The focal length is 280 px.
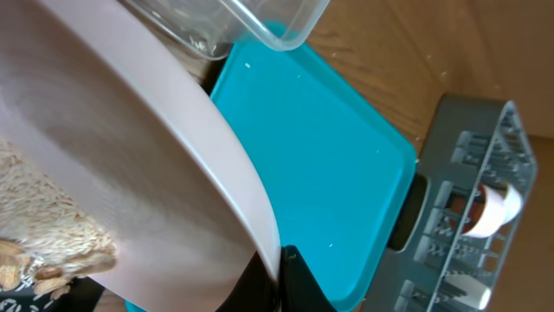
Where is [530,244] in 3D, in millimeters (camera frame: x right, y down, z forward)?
(820, 285, 904)

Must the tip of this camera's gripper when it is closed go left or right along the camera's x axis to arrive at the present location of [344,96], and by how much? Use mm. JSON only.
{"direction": "right", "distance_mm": 85}

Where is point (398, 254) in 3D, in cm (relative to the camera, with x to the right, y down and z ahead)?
(22.4, 18.1, 51.9)

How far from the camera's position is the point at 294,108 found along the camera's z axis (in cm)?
31.1

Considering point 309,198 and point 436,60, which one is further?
point 436,60

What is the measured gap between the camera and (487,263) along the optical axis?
0.758 meters

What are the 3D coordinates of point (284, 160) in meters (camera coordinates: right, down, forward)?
(0.008, 0.004, 0.320)

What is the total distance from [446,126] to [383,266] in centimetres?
28.9

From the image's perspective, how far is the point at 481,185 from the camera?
1.743ft

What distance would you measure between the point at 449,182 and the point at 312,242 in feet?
0.938

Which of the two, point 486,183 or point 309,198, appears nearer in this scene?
point 309,198

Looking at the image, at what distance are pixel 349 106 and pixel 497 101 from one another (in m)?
0.312

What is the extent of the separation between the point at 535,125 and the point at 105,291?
117.4 centimetres

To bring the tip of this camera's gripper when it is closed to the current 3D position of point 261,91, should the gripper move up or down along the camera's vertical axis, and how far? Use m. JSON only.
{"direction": "up", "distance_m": 0.099}

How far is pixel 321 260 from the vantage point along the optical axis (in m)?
0.414

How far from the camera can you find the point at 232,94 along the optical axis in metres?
0.260

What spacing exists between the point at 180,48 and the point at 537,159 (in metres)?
1.206

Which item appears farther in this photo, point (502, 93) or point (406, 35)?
point (502, 93)

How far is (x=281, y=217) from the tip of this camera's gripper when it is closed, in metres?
0.246

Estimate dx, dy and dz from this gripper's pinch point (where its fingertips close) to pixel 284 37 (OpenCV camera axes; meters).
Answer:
(0.005, -0.104, 0.070)

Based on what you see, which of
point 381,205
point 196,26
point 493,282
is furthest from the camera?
point 493,282

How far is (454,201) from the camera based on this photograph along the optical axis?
0.484m

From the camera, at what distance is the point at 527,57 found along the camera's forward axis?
611 mm

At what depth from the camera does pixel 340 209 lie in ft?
1.355

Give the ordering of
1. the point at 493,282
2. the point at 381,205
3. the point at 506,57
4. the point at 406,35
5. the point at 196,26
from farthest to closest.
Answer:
the point at 493,282, the point at 506,57, the point at 381,205, the point at 406,35, the point at 196,26

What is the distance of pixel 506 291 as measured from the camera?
2.969 feet

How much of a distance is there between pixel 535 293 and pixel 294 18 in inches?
45.67
